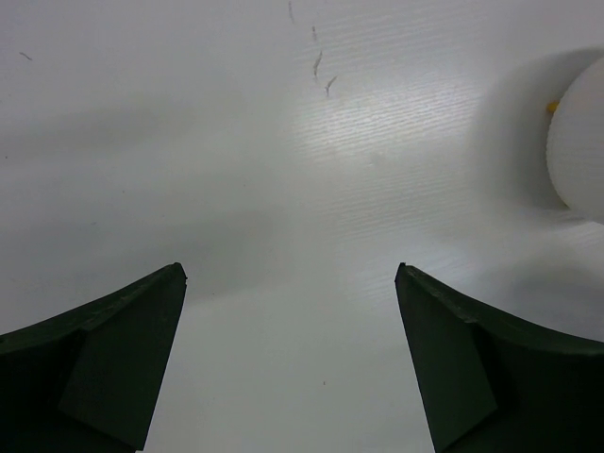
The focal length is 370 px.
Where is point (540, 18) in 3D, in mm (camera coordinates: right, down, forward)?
(187, -166, 291)

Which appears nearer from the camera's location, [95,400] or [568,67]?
[95,400]

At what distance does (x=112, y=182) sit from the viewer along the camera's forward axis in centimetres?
27.1

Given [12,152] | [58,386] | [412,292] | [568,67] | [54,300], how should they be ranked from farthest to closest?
[568,67] > [54,300] > [12,152] > [412,292] > [58,386]

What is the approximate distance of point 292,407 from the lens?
341 mm

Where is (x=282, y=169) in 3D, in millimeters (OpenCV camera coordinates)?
(-18, -45, 289)

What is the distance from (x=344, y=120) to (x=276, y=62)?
6.6 cm

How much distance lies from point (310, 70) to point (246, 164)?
85mm

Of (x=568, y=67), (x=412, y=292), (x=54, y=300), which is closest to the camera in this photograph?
(x=412, y=292)

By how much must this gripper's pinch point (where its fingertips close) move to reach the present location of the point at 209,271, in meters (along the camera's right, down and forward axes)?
(-0.071, 0.017, 0.149)

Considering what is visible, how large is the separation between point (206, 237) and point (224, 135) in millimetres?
80

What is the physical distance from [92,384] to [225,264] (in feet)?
0.70

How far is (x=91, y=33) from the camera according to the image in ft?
0.81

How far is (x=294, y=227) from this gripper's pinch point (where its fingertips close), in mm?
153

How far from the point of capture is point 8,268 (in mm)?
274

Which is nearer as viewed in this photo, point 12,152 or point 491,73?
point 12,152

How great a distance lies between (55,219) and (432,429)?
0.930ft

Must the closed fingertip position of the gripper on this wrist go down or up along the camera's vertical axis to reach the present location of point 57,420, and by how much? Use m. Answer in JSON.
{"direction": "down", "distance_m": 0.021}

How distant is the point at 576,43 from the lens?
301 mm

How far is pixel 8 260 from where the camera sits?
0.27m

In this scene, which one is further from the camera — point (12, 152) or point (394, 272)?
point (394, 272)

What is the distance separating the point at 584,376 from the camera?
0.05 meters

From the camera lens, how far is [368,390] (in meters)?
0.35

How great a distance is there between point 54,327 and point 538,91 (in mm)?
362

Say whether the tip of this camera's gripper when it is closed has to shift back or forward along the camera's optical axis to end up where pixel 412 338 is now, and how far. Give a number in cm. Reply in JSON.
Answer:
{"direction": "back", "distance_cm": 2.0}

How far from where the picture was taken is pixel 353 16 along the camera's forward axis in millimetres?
270

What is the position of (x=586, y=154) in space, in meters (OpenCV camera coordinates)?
(0.202, -0.052, 0.263)
